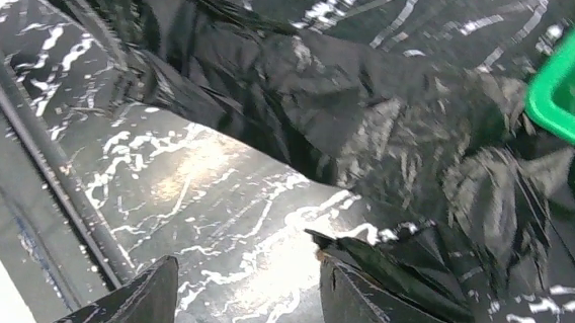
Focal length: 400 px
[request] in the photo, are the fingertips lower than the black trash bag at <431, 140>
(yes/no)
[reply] Yes.
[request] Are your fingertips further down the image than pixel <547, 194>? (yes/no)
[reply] Yes.
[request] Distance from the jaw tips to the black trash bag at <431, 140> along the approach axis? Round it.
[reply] It's 0.17 m.
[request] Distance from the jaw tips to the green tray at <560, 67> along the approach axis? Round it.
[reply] It's 0.14 m.
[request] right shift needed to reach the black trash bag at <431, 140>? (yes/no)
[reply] yes
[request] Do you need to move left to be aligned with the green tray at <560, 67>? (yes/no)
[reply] no
